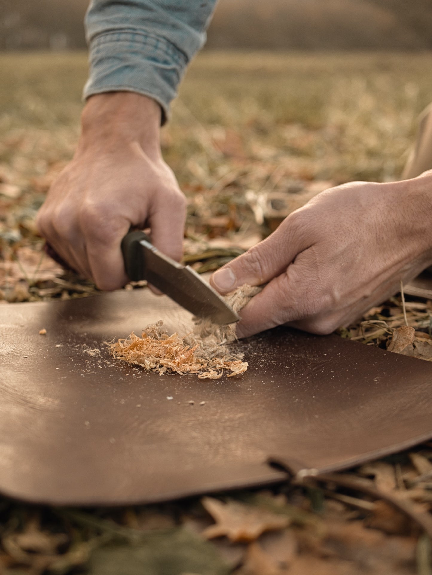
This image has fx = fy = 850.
**Question:** I need to know which is nearer the camera, the pile of wood shavings or the blue denim cuff at (135,66).
**Answer:** the pile of wood shavings

**Question:** How far does the camera sit from the fallen leaf at (240,520)?
**Answer:** 52.8 centimetres

**Question:** What's the depth of the knife in this frame?
**Answer:** 72.6 centimetres

**Question:** Please report the distance between the lens and the spot at (0,246).
**Answer:** 99.3 centimetres

**Question:** camera to the spot at (24,248) distance pls
**Answer:** 100.6 centimetres

**Question:** what's the real distance the blue denim cuff at (135,66) to the spot at (0,246)
**Answer:** 28.3 centimetres

**Question:** Find the distance between the spot at (180,288) and the camera.
**Answer:** 72.3 centimetres

